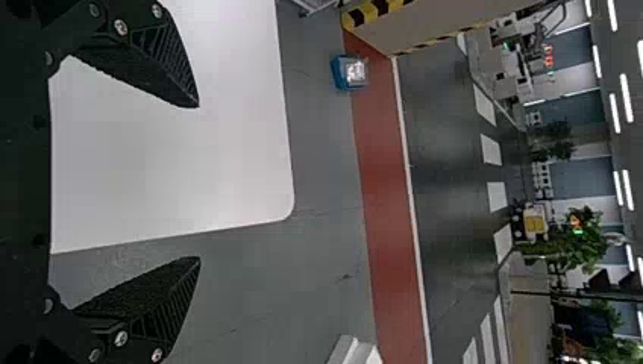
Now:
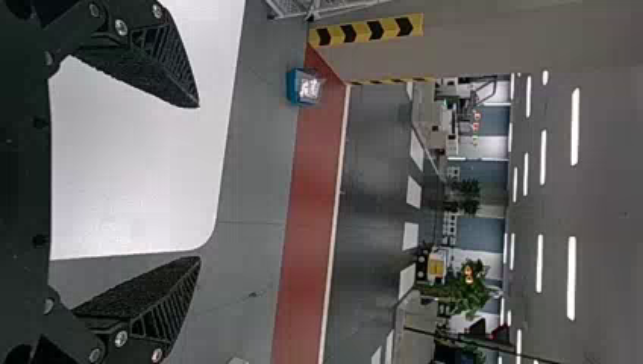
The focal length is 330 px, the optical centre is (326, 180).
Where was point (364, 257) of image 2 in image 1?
[450, 225]
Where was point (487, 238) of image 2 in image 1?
[592, 182]
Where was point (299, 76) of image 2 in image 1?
[343, 63]
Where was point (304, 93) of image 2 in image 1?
[351, 77]
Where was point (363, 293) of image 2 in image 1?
[456, 262]
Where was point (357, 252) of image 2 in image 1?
[440, 223]
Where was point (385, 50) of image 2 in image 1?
[423, 11]
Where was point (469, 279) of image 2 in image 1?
[578, 230]
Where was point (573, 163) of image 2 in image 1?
out of view
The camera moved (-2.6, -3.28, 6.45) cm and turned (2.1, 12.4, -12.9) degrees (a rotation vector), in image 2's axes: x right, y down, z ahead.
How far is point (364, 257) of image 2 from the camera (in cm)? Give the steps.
Match in image 1: (450, 225)
Lens distortion: small
Without the rotation = (450, 225) rotated by (-2.1, -12.4, 12.9) degrees = (361, 252)
Shift in y = 252 - 257 = -5 px, too small to triangulate
Depth ≈ 395.6 cm
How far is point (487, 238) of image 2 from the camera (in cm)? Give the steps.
Match in image 1: (592, 182)
Lens distortion: small
Without the rotation = (592, 182) rotated by (-2.1, -12.4, 12.9) degrees = (484, 238)
Shift in x = 484 - 487 = -3 px, too small to triangulate
Depth ≈ 1252.8 cm
